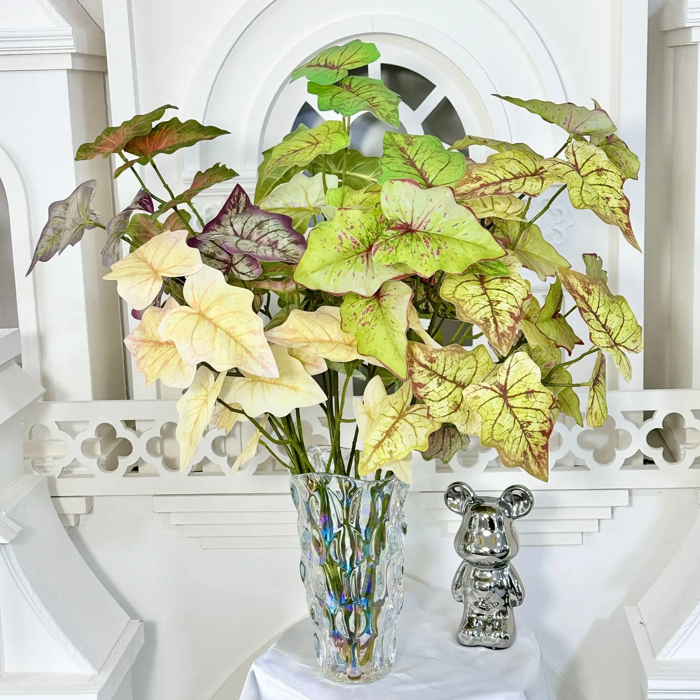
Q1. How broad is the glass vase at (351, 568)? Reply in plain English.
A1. The span of the glass vase at (351, 568) from edge to edge is 0.12m.

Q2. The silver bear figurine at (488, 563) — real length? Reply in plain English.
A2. Measured along its longest side, the silver bear figurine at (488, 563) is about 0.19m.

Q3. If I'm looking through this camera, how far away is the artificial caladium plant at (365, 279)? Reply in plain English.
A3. Seen from the camera, the artificial caladium plant at (365, 279) lies at a depth of 1.20m.

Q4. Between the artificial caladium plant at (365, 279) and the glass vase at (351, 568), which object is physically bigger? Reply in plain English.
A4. In reality, between the glass vase at (351, 568) and the artificial caladium plant at (365, 279), the bigger object is the artificial caladium plant.

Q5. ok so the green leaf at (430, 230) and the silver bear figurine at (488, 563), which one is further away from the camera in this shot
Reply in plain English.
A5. Depth comparison of the green leaf at (430, 230) and the silver bear figurine at (488, 563): the farther is the silver bear figurine.

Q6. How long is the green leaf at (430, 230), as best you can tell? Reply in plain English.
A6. Along its longest axis, the green leaf at (430, 230) measures 0.12m.

